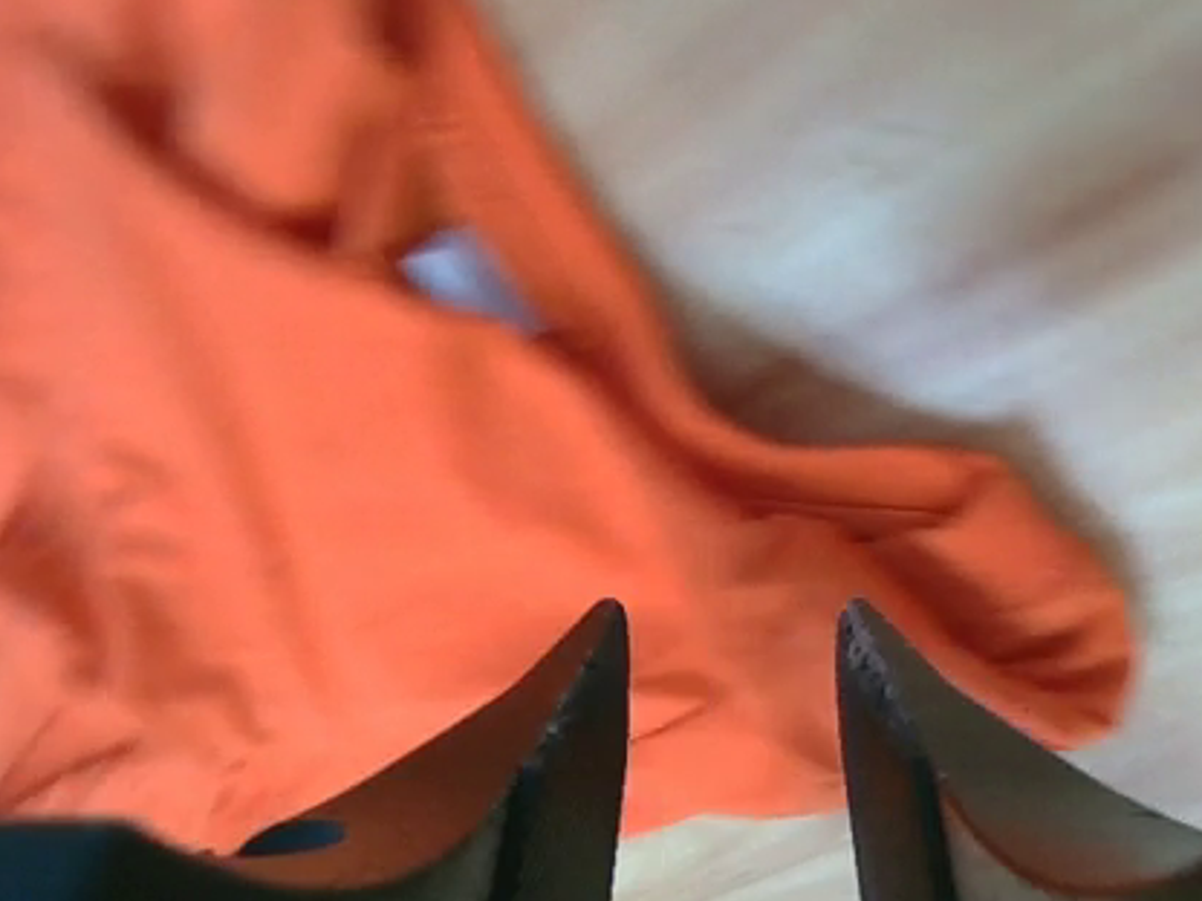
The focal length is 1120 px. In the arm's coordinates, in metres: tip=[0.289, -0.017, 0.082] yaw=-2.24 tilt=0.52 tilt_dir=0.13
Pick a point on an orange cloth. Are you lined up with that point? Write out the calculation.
Orange cloth: at (206, 515)
Spot straight below the gripper: (876, 412)
Error right in the image ≈ -0.146 m
Error up in the image ≈ -0.041 m
Image right, in the arm's axes = (cos(yaw), sin(yaw)) = (cos(-2.24), sin(-2.24)) = (-0.620, -0.784)
Image up, in the arm's axes = (-sin(yaw), cos(yaw)) = (0.784, -0.620)
Move = error right · image right + error up · image up = -0.146 · (-0.620, -0.784) + (-0.041) · (0.784, -0.620) = (0.058, 0.140) m
New position = tip + move = (0.289, -0.017) + (0.058, 0.140) = (0.347, 0.123) m
Length of the move = √(0.058² + 0.140²) = 0.152 m
Lined up (within 0.02 m)? 0.152 ≥ 0.02, so no
